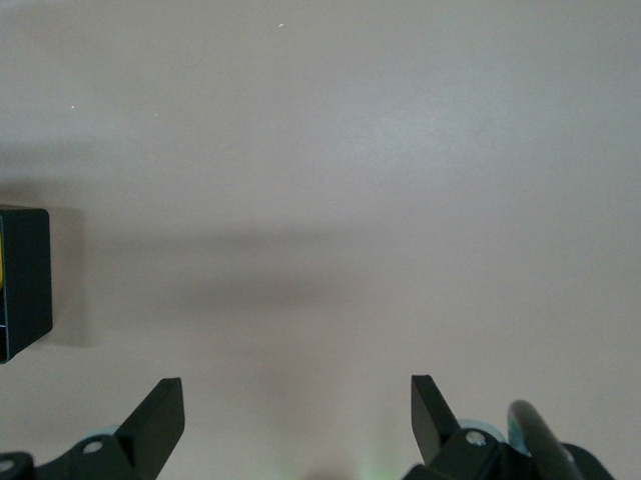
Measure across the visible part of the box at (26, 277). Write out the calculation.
True span ≈ 22.1 cm
Endpoints: (26, 208), (26, 347)
Span in the image = 347 − 208 = 139 px
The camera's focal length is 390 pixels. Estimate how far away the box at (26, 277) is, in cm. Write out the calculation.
Depth = focal length × true span ÷ span in the image = 390 × 22.1 ÷ 139 = 62.0 cm
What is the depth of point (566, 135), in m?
0.57
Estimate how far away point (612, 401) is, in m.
0.63
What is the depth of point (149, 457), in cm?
12.3
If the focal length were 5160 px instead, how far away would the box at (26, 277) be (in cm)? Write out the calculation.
Depth = focal length × true span ÷ span in the image = 5160 × 22.1 ÷ 139 = 820.4 cm
